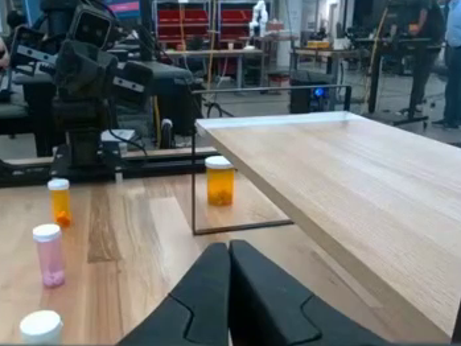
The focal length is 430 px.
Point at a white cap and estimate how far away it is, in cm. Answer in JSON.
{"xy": [41, 325], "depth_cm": 28.4}
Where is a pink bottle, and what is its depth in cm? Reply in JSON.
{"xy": [46, 233], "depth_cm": 42.1}
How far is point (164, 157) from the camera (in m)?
0.818
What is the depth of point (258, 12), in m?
3.839
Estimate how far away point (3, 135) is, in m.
1.233
